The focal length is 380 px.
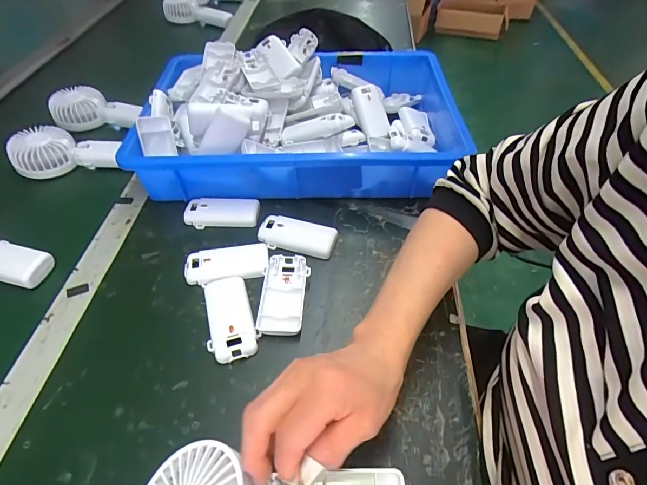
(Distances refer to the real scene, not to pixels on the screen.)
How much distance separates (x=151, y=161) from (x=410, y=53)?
1.485ft

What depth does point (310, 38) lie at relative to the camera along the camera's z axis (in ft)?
2.00

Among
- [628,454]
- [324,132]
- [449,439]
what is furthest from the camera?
[324,132]

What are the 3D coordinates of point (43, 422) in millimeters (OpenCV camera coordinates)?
(-243, 156, 332)

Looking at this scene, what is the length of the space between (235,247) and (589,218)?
13.53 inches

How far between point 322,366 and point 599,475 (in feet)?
0.49

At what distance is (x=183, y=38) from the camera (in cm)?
111.2

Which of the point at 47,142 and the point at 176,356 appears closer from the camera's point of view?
the point at 176,356

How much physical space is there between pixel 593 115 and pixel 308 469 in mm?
297

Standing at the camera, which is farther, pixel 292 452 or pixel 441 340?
pixel 441 340

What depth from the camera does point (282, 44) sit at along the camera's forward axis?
2.042ft

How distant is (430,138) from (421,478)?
0.42 metres

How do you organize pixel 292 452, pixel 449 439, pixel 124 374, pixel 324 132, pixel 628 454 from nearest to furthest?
pixel 628 454 → pixel 292 452 → pixel 449 439 → pixel 124 374 → pixel 324 132

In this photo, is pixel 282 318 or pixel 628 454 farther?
pixel 282 318

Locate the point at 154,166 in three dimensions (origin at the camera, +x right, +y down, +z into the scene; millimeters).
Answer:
(-203, -92, 462)

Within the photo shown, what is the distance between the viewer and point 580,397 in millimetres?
214

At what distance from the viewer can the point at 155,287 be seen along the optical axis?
43.4 centimetres

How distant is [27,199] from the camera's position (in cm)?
113.9

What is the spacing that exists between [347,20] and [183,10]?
1.716 ft

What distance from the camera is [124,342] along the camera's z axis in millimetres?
387

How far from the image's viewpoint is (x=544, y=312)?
254mm

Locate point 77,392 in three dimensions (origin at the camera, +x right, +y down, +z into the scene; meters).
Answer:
(-0.225, 0.137, 0.350)

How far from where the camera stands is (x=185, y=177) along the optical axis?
0.48 meters
